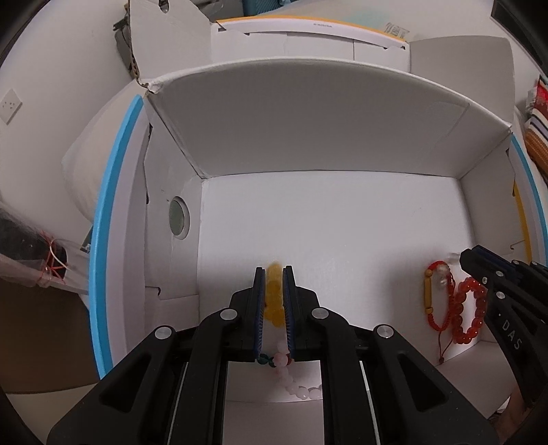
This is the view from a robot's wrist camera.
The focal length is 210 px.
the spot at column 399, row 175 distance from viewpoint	20.0 cm
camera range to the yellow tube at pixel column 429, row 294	15.4 cm
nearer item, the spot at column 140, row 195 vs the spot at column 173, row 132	the spot at column 140, row 195
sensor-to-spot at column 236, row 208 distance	19.2 cm
